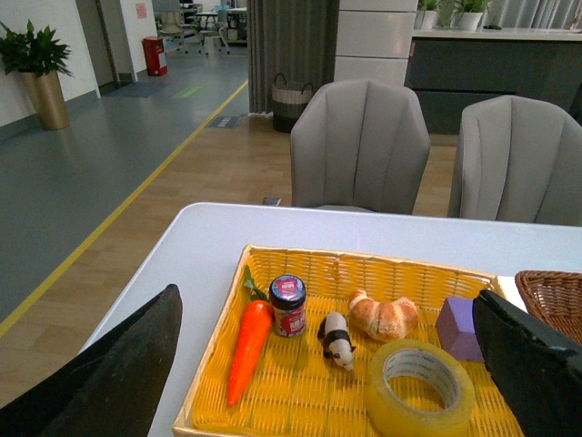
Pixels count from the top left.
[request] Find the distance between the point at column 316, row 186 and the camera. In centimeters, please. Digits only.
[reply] 118.4
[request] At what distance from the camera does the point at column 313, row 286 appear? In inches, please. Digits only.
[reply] 22.2
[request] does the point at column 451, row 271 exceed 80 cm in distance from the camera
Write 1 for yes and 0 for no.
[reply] 0
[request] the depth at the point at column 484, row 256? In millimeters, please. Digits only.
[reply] 686
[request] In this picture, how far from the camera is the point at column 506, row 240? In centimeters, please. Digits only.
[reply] 73.5
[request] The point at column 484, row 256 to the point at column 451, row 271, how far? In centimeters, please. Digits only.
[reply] 19.3
